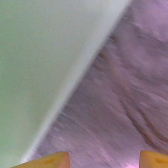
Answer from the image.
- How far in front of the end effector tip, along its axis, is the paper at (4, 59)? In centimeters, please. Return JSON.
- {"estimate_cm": 4}
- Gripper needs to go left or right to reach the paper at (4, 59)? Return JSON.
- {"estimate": "left"}
